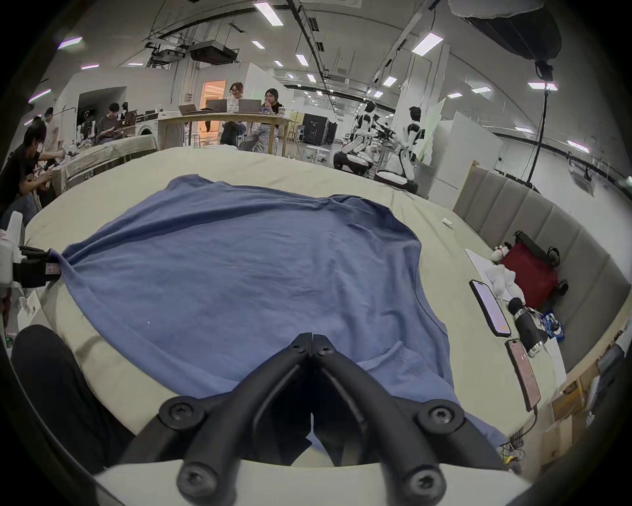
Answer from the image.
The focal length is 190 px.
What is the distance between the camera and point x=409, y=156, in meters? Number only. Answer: 2.436
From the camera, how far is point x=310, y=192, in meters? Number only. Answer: 0.550
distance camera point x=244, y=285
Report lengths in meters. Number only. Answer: 0.216
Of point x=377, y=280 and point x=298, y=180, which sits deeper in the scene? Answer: point x=298, y=180
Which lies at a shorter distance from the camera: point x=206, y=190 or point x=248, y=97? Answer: point x=206, y=190
